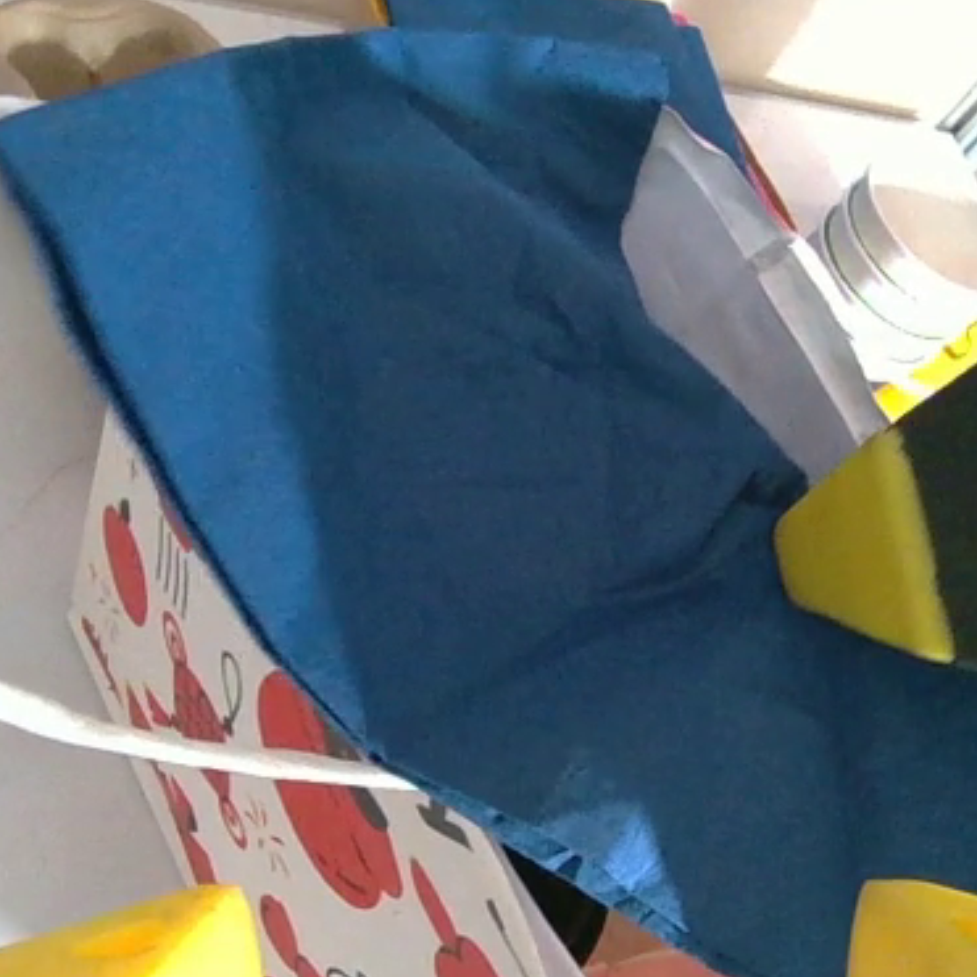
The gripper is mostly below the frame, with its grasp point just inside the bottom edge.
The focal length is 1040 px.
The approach depth from the fingertips to the blue napkin @ (467, 493) is about 0.092 meters.
Aligning the TCP with the blue napkin @ (467, 493) requires a shift to the left.
